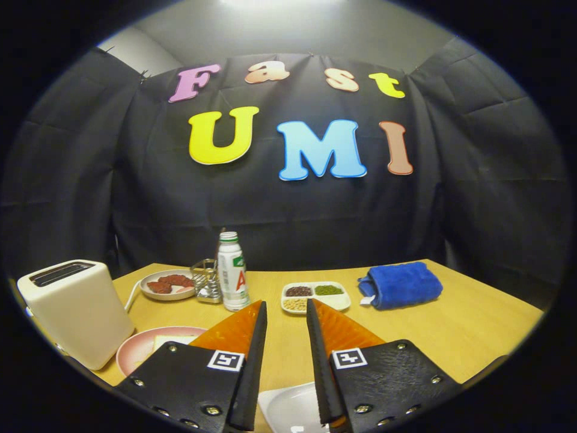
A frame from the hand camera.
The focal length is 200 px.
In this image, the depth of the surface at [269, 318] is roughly 36 centimetres.
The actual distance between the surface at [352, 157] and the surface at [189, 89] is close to 91 centimetres.
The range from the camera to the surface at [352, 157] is 71 centimetres.
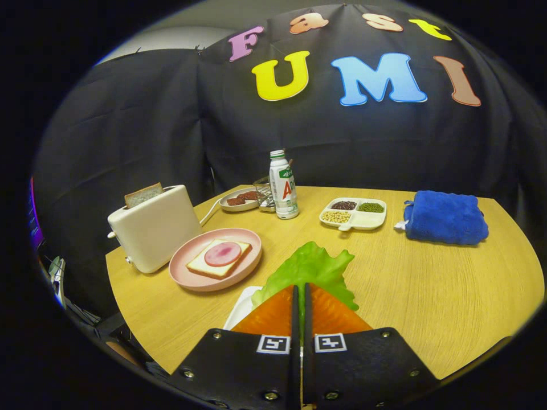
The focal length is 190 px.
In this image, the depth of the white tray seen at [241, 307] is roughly 22 centimetres.
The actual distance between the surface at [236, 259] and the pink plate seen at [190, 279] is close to 11 centimetres.
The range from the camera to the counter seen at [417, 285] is 19 centimetres.
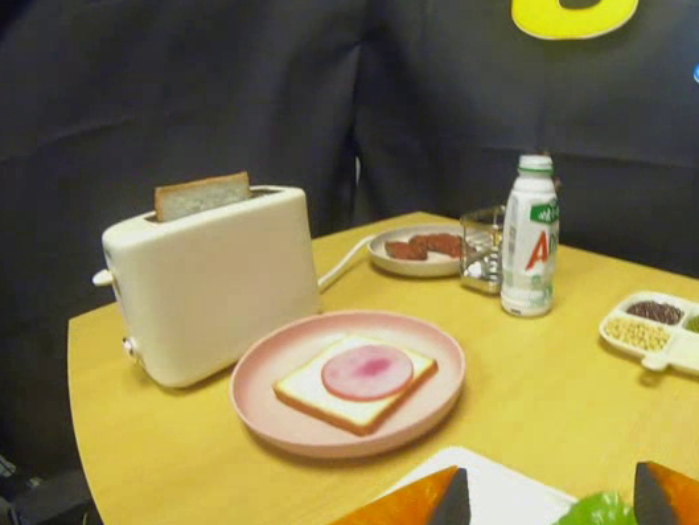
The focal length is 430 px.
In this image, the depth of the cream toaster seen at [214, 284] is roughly 41 centimetres.
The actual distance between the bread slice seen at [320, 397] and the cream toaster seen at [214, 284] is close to 16 centimetres.
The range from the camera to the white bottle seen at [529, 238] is 44 centimetres.
